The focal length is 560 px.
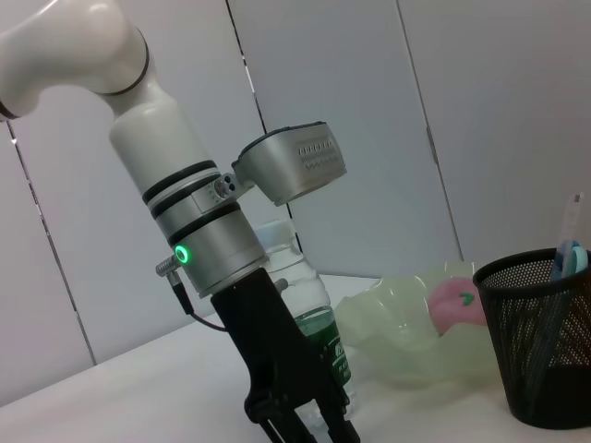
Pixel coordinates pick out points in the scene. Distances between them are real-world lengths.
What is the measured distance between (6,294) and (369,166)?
0.557 metres

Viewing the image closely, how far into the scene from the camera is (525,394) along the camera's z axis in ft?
1.290

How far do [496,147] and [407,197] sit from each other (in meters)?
0.170

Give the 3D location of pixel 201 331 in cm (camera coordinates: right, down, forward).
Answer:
(-15.6, 17.1, 87.6)

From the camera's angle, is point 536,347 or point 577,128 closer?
point 536,347

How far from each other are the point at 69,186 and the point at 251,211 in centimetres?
30.7

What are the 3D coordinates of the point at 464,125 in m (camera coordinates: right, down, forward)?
(0.187, -0.111, 0.645)

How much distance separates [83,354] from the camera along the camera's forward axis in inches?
34.19

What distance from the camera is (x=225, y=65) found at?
38.86 inches

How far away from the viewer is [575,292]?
36.3cm

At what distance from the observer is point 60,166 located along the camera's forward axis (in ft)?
2.794

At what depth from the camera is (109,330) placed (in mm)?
886

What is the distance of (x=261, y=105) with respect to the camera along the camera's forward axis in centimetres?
100.8

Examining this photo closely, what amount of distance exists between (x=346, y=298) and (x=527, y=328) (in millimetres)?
253

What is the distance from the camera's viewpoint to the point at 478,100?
61.8cm

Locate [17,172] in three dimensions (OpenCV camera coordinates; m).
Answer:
(-0.415, -0.074, 0.823)

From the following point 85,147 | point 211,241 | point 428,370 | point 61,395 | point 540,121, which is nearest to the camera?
point 211,241

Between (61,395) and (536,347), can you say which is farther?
(61,395)

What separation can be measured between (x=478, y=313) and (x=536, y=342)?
17.8cm

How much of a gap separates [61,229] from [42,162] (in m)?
0.102

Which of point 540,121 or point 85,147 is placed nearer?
point 540,121

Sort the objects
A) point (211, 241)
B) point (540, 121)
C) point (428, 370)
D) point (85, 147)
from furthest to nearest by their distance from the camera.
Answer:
point (85, 147)
point (540, 121)
point (428, 370)
point (211, 241)

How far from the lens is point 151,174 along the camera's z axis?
1.206 ft
